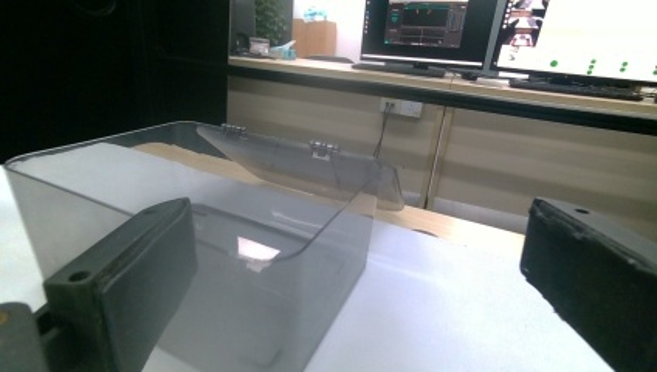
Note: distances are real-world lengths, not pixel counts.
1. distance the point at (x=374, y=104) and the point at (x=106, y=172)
125.9 cm
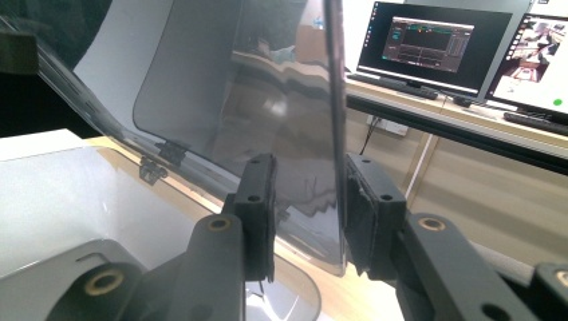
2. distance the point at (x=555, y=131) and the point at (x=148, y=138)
141.5 cm
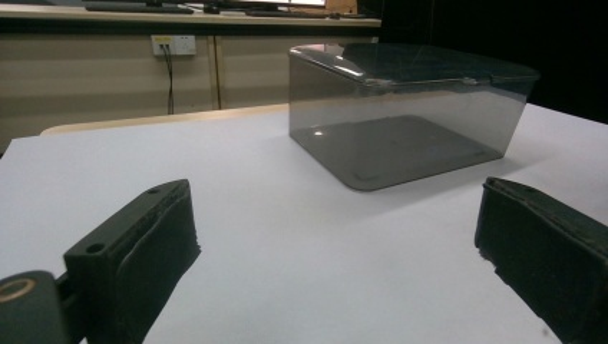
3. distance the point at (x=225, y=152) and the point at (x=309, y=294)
20.4 cm
